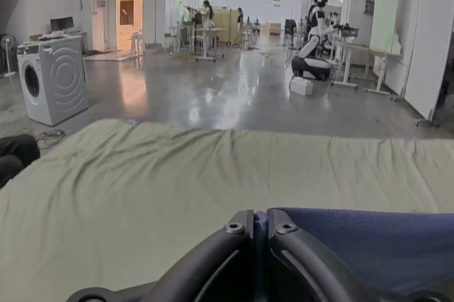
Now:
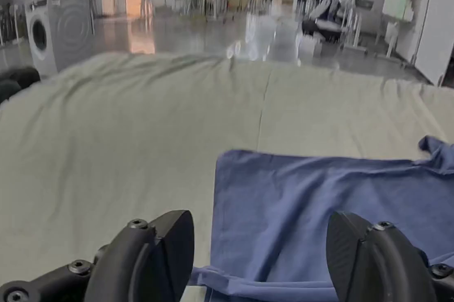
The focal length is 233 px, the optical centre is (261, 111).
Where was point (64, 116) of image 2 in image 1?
[77, 211]
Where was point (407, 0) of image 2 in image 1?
[394, 33]
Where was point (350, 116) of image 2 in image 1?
[349, 198]
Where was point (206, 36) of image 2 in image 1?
[197, 76]
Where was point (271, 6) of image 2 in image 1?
[258, 38]
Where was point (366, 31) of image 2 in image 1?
[355, 63]
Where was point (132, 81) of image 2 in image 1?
[137, 166]
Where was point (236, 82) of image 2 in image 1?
[239, 165]
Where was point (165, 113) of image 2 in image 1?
[177, 212]
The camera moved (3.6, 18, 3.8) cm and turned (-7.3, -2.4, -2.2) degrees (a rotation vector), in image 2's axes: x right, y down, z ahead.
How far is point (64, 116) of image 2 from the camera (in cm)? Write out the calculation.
Same point in image 1: (77, 211)
Lens distortion: too large to triangulate
Depth: about 49.1 cm
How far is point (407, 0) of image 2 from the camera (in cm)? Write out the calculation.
Same point in image 1: (394, 33)
Lens distortion: too large to triangulate
Depth: about 301.0 cm
